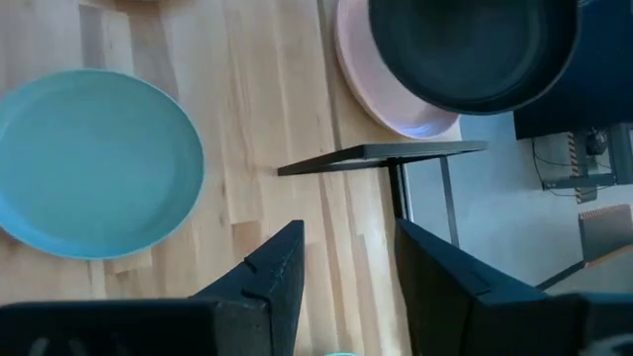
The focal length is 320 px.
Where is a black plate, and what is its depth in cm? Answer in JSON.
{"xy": [476, 53], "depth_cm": 31.3}
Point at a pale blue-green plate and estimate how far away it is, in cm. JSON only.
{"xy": [102, 162], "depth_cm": 32.4}
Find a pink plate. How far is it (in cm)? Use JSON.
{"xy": [418, 120], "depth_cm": 36.6}
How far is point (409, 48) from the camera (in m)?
0.304
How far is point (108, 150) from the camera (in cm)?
32.8
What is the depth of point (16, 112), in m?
0.289
